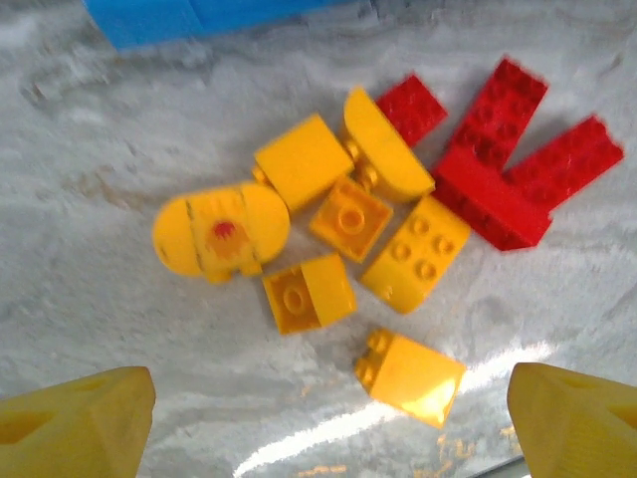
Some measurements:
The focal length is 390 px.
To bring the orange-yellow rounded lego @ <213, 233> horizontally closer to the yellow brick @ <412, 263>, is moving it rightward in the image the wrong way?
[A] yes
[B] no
B
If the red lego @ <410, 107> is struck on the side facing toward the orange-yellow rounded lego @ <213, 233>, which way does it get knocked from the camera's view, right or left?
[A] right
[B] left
A
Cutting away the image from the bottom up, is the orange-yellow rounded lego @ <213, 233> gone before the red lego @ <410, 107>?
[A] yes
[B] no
A
